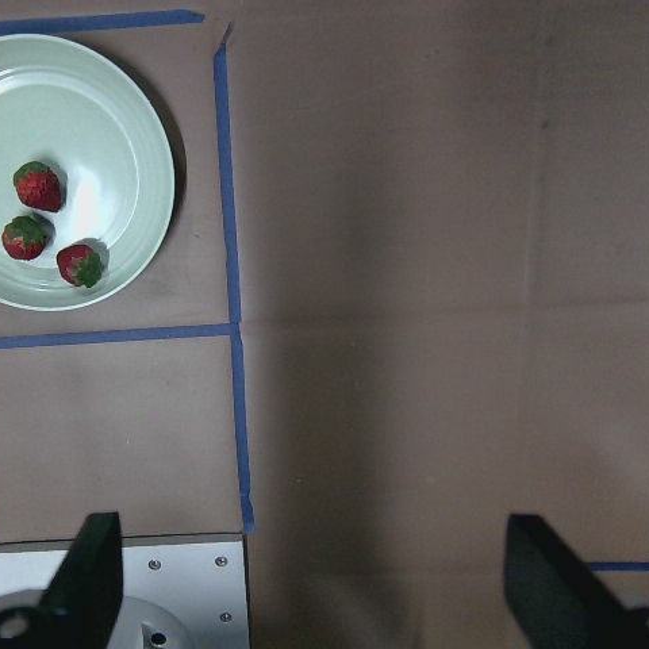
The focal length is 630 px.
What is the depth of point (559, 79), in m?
0.47
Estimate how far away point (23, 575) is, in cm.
57.0
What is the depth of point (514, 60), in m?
0.47
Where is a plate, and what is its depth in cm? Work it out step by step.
Position in the image: (20, 98)
Endpoints: (38, 35), (38, 310)
Apparent size = 310 − 35 = 275 px
Physical size ≈ 20.0 cm
Depth = focal length × physical size ÷ apparent size = 630 × 20.0 ÷ 275 = 45.8 cm
